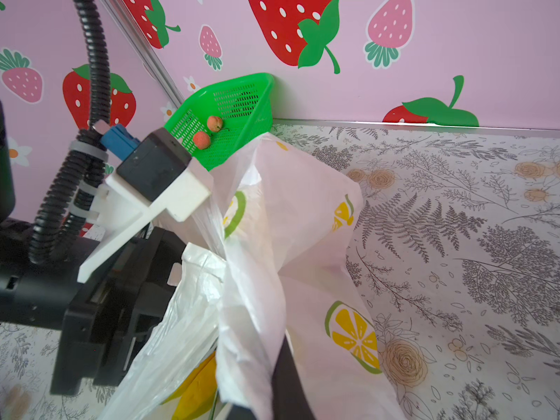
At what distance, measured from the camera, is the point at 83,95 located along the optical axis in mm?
580

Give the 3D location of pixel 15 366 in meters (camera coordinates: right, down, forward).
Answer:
(-0.486, 0.269, 0.418)

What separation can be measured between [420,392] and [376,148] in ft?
1.074

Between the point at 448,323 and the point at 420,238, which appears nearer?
the point at 448,323

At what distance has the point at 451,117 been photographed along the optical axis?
409 millimetres

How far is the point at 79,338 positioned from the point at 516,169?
47.4 centimetres

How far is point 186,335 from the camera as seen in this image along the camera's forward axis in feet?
0.478

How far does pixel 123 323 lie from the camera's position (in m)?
0.136

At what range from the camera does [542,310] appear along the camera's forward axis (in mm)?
238

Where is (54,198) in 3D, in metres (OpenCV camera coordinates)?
(-0.111, -0.005, 0.111)

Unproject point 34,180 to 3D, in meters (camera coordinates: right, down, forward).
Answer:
(-0.594, -0.068, 0.540)

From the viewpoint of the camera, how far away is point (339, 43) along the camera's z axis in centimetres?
41.2

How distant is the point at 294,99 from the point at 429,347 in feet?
1.618

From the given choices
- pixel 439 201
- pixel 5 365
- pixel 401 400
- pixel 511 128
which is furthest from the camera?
pixel 5 365

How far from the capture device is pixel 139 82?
26.71 inches

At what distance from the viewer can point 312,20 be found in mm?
407

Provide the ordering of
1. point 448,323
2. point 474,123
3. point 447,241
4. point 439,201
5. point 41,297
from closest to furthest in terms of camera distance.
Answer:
point 41,297
point 448,323
point 447,241
point 439,201
point 474,123

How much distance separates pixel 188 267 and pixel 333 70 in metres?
0.446

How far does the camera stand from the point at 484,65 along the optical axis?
340mm

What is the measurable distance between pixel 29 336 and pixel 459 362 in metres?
0.707

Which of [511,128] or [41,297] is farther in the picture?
[511,128]

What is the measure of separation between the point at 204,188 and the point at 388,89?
42.8 cm
